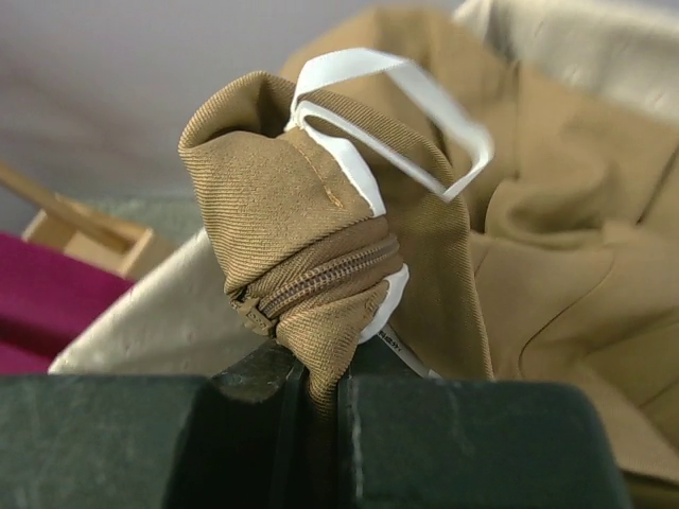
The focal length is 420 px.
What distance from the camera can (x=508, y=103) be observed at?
25.7cm

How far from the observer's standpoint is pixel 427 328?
0.418 ft

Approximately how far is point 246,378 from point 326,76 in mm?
68

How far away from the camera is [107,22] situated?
345 mm

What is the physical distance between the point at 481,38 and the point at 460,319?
0.202 m

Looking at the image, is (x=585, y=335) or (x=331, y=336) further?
(x=585, y=335)

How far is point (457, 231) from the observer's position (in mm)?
116

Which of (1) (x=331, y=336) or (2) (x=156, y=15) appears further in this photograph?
(2) (x=156, y=15)

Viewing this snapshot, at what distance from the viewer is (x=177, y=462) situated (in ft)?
0.101

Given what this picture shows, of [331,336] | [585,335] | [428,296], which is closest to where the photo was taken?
[331,336]

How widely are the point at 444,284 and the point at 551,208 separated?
0.131m

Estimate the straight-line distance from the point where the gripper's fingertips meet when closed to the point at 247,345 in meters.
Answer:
0.159

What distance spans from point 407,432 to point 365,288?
0.061 meters

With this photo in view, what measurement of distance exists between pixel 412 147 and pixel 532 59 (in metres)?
0.209

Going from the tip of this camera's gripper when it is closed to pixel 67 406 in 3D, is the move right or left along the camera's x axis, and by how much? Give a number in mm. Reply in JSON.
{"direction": "left", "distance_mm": 17}

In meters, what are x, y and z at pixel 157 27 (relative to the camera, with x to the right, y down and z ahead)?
(-0.156, -0.185, 0.338)

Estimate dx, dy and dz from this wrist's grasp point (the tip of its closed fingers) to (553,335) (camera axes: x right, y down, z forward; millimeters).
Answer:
(104, 21, 49)

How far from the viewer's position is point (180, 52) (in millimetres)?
358

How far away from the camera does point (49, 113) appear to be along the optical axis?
0.479 m

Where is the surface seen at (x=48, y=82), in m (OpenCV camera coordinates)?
(-0.312, -0.178, 0.430)

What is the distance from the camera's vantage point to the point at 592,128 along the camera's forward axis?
0.239m

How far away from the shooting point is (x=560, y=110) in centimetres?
24.7

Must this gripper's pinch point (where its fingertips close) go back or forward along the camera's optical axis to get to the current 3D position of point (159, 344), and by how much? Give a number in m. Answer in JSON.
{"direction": "forward", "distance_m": 0.089}

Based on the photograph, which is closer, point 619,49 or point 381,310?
point 381,310

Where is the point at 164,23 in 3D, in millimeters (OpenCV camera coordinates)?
(-148, -185, 334)

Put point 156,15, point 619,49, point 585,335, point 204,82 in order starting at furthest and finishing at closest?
point 204,82 > point 156,15 > point 619,49 > point 585,335
